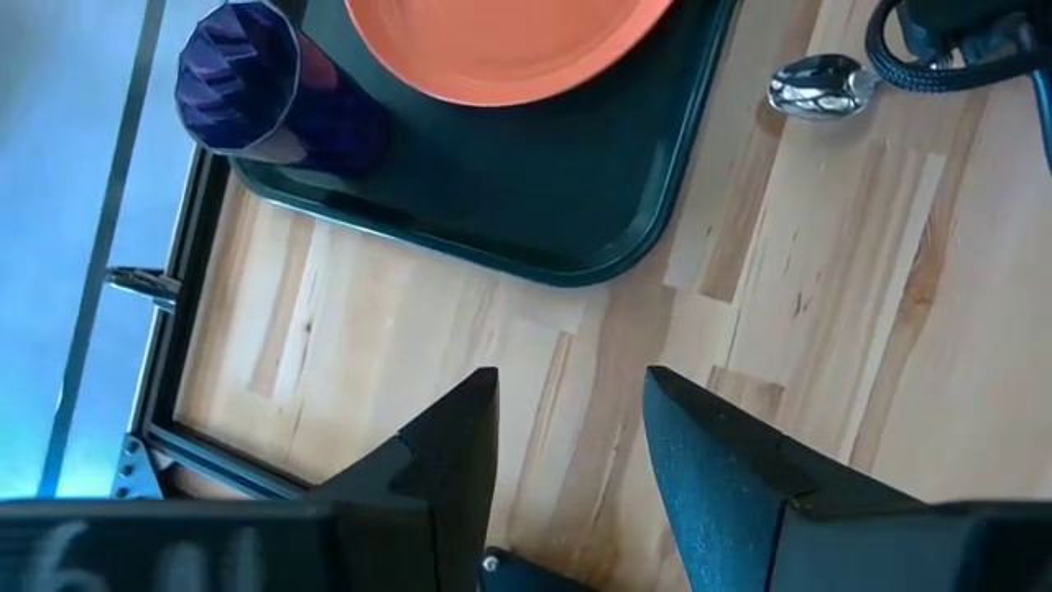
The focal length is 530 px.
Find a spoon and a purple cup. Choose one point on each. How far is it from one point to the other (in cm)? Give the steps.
Spoon: pixel (824, 87), depth ~ 30.5 cm
Purple cup: pixel (272, 106), depth ~ 30.1 cm
Difference in the image plane ~ 31.7 cm
Depth difference = 30.5 - 30.1 = 0.4 cm
Straight-line distance = sqrt(difference in the image plane**2 + depth difference**2) = sqrt(31.7**2 + 0.4**2) = 31.7 cm
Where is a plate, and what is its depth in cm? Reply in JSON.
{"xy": [484, 51], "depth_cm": 37.2}
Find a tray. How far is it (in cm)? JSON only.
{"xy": [531, 188], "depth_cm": 36.7}
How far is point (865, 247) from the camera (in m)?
0.312
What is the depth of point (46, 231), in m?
1.697
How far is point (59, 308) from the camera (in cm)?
167.6
